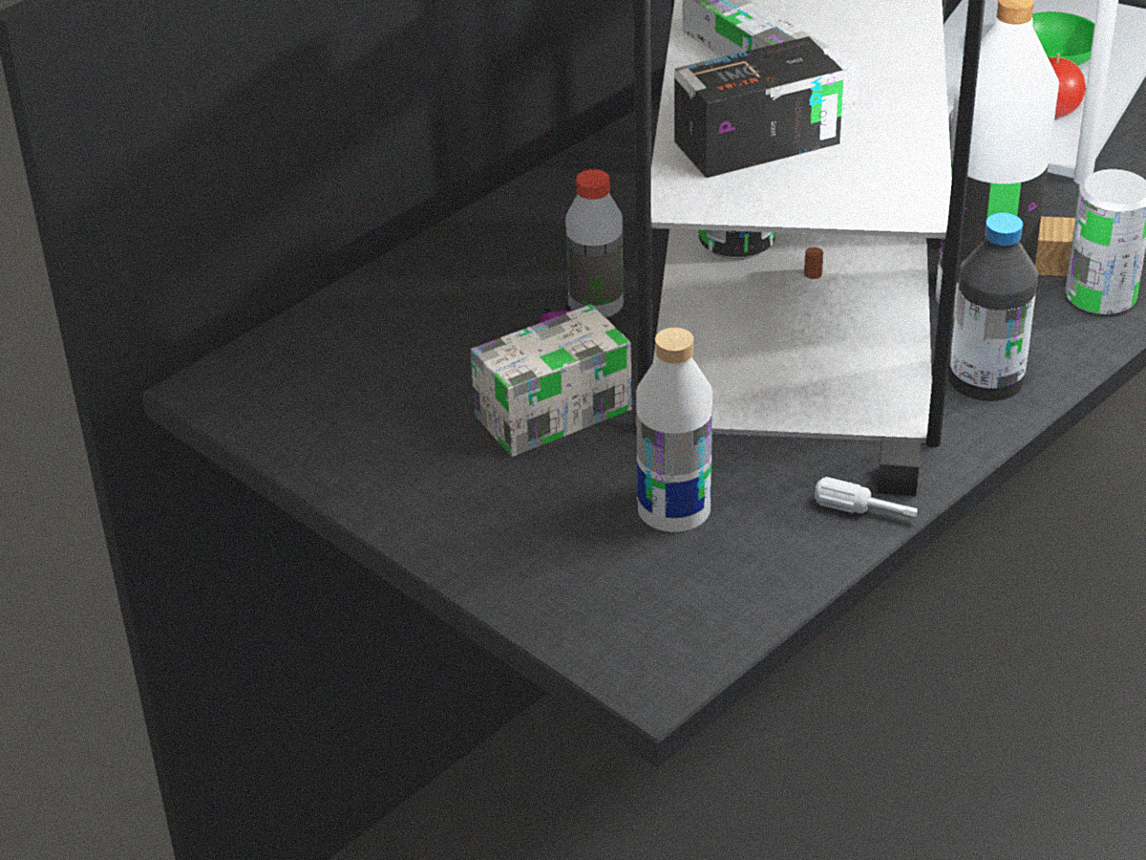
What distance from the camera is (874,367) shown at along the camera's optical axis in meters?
1.976

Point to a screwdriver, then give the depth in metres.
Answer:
(855,498), 1.819 metres

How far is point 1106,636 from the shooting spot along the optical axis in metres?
2.951

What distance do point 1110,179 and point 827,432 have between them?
0.362 metres

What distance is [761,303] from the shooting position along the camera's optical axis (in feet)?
6.746

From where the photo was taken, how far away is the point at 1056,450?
10.676 feet

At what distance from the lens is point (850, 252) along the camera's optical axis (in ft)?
6.944

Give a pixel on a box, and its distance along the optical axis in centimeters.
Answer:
(757, 106), 180.9 centimeters

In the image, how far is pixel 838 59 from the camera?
6.233 feet

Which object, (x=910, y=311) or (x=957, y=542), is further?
(x=957, y=542)

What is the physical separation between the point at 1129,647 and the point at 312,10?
1487 millimetres

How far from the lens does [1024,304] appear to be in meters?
1.884

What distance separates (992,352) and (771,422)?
0.661 feet

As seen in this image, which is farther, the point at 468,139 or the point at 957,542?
the point at 957,542

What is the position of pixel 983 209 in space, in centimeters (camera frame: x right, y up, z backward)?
(36.5, 19.6, -195.3)

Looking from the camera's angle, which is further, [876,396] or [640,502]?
[876,396]

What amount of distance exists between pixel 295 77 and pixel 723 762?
113.7 cm

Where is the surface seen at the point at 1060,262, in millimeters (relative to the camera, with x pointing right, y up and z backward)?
(461, 158, -2077)

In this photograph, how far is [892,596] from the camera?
9.915ft
